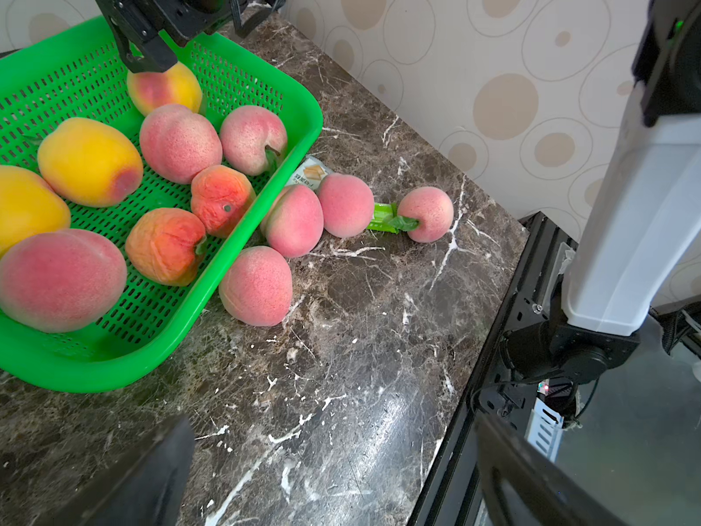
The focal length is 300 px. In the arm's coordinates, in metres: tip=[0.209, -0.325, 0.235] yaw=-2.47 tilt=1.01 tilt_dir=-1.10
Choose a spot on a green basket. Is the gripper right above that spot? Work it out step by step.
Green basket: at (64, 364)
Where the gripper would land: (261, 435)
Offset right in the image ≈ -0.137 m
Offset up in the image ≈ 0.036 m
Image right, in the arm's axes = (cos(yaw), sin(yaw)) = (cos(-2.47), sin(-2.47)) = (-0.783, -0.622)
Image up, in the arm's axes = (-sin(yaw), cos(yaw)) = (0.622, -0.783)
Move = offset right * image right + offset up * image up = -0.137 * (-0.783, -0.622) + 0.036 * (0.622, -0.783) = (0.130, 0.057) m
Goal = tip + move = (0.209, -0.325) + (0.130, 0.057) = (0.339, -0.268) m
Length of the move = sqrt(0.130^2 + 0.057^2) = 0.142 m
Lined up (within 0.02 m)? 0.142 >= 0.02, so no
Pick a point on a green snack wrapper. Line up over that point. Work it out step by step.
Green snack wrapper: at (383, 216)
Where the gripper would land: (261, 435)
Offset right in the image ≈ 0.146 m
Offset up in the image ≈ 0.264 m
Image right, in the arm's axes = (cos(yaw), sin(yaw)) = (cos(-2.47), sin(-2.47)) = (-0.783, -0.622)
Image up, in the arm's axes = (-sin(yaw), cos(yaw)) = (0.622, -0.783)
Move = offset right * image right + offset up * image up = 0.146 * (-0.783, -0.622) + 0.264 * (0.622, -0.783) = (0.050, -0.298) m
Goal = tip + move = (0.209, -0.325) + (0.050, -0.298) = (0.259, -0.623) m
Length of the move = sqrt(0.050^2 + (-0.298)^2) = 0.302 m
Lined up before the move (within 0.02 m)? 0.302 >= 0.02, so no
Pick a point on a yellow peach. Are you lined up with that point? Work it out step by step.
Yellow peach: at (164, 89)
Where the gripper would land: (261, 435)
Offset right in the image ≈ -0.154 m
Offset up in the image ≈ 0.328 m
Image right, in the arm's axes = (cos(yaw), sin(yaw)) = (cos(-2.47), sin(-2.47)) = (-0.783, -0.622)
Image up, in the arm's axes = (-sin(yaw), cos(yaw)) = (0.622, -0.783)
Move = offset right * image right + offset up * image up = -0.154 * (-0.783, -0.622) + 0.328 * (0.622, -0.783) = (0.325, -0.161) m
Goal = tip + move = (0.209, -0.325) + (0.325, -0.161) = (0.534, -0.486) m
Length of the move = sqrt(0.325^2 + (-0.161)^2) = 0.363 m
Lined up (within 0.02 m)? 0.363 >= 0.02, so no
